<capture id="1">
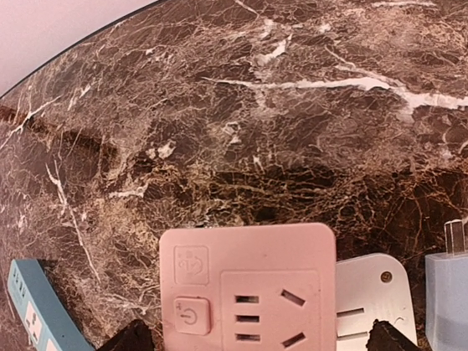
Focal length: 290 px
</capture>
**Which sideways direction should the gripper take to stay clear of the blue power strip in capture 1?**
right

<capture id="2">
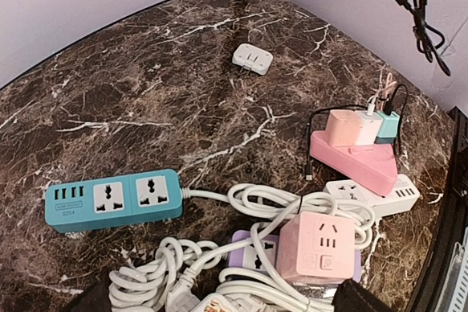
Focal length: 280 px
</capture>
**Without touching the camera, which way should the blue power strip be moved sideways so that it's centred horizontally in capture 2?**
right

